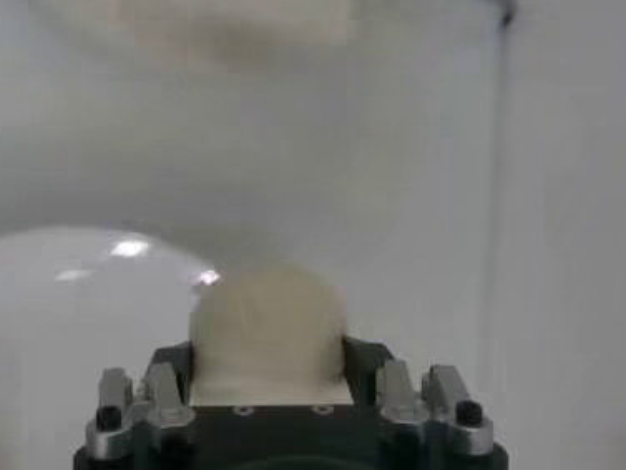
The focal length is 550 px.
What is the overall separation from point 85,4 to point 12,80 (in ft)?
0.240

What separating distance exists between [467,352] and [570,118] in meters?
0.257

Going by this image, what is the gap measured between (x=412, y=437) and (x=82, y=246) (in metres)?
0.254

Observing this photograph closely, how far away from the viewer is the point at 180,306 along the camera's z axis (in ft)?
1.223

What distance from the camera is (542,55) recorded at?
553 millimetres

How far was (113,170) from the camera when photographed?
36.5cm

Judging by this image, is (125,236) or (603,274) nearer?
(125,236)

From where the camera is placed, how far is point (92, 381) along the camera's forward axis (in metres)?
0.351

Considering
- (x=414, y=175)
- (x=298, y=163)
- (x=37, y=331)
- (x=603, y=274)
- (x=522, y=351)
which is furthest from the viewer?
(x=603, y=274)

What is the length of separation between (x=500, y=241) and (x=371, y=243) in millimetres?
138

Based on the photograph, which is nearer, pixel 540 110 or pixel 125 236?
pixel 125 236

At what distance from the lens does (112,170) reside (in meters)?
0.364

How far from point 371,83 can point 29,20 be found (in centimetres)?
26.8

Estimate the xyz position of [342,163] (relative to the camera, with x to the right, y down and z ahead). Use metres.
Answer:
(0.023, -0.058, 0.451)

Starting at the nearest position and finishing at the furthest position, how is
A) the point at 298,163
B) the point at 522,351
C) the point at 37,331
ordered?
the point at 37,331, the point at 298,163, the point at 522,351

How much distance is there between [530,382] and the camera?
1.756ft

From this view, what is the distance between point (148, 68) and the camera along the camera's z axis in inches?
14.87

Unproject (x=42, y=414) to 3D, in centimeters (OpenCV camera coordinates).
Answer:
(-17.6, 11.7, 33.6)

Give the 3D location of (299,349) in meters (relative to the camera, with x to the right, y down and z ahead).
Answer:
(-0.006, 0.048, 0.230)

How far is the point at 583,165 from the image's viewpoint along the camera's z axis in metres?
0.578

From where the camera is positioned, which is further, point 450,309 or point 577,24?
point 577,24

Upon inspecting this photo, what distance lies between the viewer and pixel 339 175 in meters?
0.449

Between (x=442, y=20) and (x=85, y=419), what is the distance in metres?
0.439
